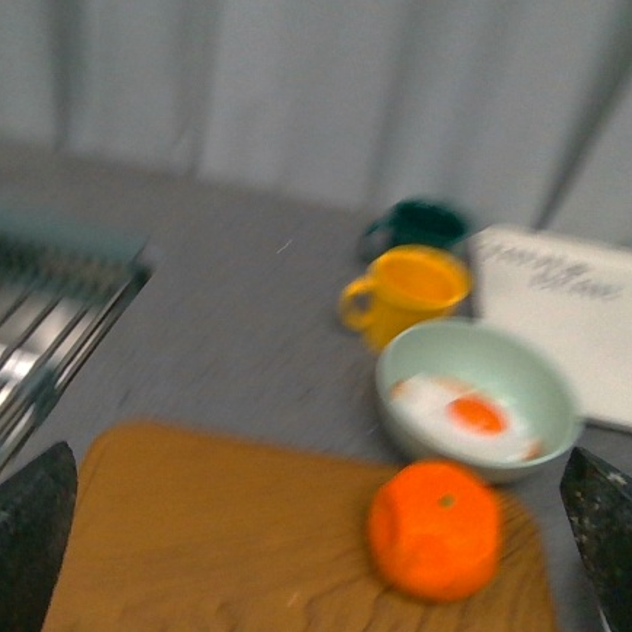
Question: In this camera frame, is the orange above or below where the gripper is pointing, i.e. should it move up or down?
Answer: Down

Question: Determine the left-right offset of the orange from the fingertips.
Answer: 8.0 cm to the right

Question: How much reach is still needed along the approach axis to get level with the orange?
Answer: Roughly 13.7 cm

